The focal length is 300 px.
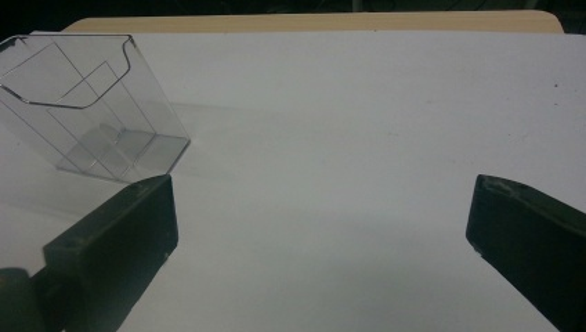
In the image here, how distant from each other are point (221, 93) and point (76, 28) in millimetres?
457

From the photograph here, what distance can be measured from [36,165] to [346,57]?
0.33 metres

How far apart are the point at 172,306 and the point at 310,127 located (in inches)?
6.61

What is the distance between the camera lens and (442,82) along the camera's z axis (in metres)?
0.27

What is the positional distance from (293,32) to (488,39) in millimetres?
213

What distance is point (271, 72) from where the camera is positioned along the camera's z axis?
326 millimetres

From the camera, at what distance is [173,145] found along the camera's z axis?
0.26 metres

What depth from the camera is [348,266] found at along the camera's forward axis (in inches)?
7.09

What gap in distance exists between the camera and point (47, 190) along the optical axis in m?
0.27

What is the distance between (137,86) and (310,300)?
18.3cm

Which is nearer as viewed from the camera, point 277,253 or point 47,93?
point 277,253

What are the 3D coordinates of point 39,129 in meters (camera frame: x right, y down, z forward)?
(-0.187, -0.027, 0.220)

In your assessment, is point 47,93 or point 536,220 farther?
point 47,93

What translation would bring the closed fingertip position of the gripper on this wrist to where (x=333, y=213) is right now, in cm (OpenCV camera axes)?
(1.9, 2.6, 9.2)

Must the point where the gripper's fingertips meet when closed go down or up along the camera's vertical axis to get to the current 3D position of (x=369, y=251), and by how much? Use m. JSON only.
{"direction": "down", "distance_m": 0.046}

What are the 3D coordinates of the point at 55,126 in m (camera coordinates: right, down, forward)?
(-0.164, -0.027, 0.207)

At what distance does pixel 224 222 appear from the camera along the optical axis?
0.704ft

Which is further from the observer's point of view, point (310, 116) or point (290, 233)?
point (310, 116)

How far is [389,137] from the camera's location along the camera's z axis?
0.24 m

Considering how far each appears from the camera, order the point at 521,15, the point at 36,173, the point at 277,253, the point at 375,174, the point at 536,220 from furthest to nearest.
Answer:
1. the point at 521,15
2. the point at 36,173
3. the point at 375,174
4. the point at 277,253
5. the point at 536,220

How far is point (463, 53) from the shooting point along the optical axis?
0.29 meters

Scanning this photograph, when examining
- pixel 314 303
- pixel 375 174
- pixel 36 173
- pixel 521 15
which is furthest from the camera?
pixel 521 15

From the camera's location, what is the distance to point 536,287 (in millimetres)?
70

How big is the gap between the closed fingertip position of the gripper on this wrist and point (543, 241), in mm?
67

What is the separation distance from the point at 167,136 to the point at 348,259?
17.4 centimetres

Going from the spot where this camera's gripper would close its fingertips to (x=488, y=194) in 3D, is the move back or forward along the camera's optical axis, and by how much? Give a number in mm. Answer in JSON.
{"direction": "back", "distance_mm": 33}

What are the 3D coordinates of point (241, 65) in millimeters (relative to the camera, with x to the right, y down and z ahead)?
(-59, -115, 347)
